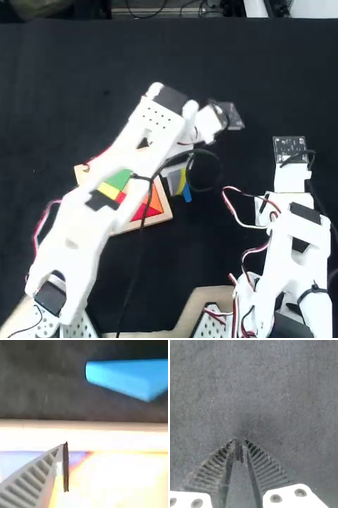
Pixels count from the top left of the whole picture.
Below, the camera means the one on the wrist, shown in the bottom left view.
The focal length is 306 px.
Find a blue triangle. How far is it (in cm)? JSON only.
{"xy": [138, 377], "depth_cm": 13.0}
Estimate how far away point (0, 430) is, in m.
0.154
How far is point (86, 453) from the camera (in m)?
0.160
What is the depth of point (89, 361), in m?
0.138
